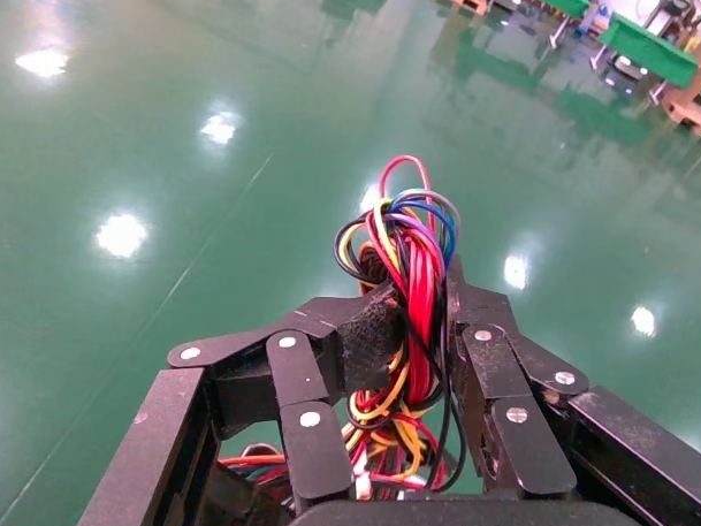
point x=411, y=53 camera distance:
10ft
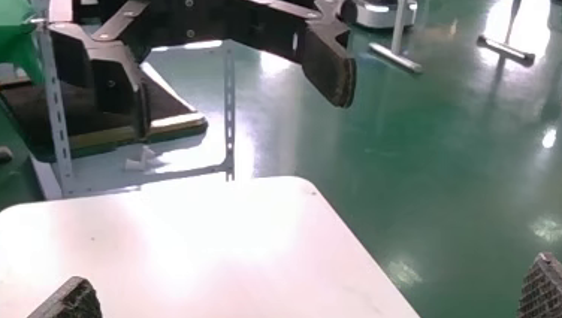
point x=260, y=76 camera distance:
11ft
